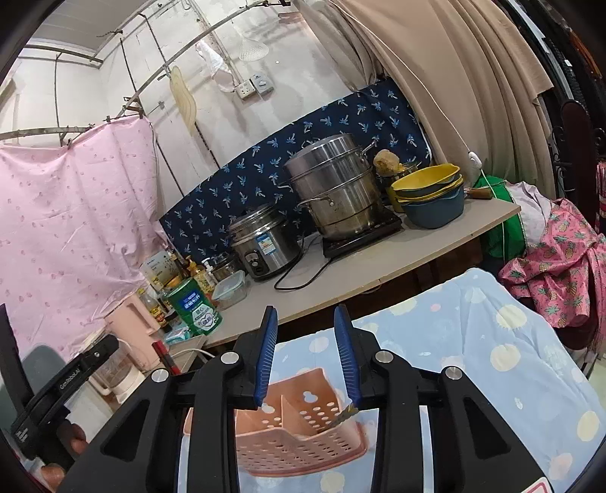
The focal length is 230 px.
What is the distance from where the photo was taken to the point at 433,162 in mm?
861

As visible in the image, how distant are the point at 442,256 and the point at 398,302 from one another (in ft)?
0.665

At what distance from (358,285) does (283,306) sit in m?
0.228

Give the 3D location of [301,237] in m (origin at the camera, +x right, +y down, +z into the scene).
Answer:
(-0.017, -0.086, 1.183)

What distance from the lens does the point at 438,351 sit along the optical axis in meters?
0.309

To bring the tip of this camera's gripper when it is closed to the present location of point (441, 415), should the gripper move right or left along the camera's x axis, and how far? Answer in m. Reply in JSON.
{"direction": "right", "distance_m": 0.043}

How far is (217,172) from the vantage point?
105.2 centimetres

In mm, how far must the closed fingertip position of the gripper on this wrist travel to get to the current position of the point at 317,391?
161

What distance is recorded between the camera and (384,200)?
2.875ft

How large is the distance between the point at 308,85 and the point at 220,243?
0.970 metres

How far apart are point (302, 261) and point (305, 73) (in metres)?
0.963

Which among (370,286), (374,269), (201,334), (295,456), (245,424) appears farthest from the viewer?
(201,334)

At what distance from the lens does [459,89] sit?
25.88 inches

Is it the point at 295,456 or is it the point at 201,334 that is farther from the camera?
the point at 201,334

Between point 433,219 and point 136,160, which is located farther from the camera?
point 136,160

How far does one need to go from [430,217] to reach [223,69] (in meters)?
0.985

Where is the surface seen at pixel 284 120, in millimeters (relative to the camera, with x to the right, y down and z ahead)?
(-101, -681, 1051)

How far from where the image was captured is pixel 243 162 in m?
1.028

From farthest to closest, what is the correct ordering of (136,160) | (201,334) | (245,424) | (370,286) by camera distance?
(136,160)
(201,334)
(370,286)
(245,424)

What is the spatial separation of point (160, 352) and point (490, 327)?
0.491 meters

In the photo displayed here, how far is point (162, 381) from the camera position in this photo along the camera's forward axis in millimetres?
61

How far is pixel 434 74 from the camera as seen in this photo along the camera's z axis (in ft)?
2.148

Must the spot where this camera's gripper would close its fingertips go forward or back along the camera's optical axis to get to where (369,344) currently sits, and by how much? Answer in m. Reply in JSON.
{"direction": "back", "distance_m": 0.042}

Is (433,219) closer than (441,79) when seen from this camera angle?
Yes

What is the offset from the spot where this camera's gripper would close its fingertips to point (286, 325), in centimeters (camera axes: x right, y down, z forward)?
(-5.1, 15.7, 50.0)

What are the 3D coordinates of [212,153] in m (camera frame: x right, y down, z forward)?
(-0.502, -0.552, 1.124)

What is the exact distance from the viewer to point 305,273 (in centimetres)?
80.6
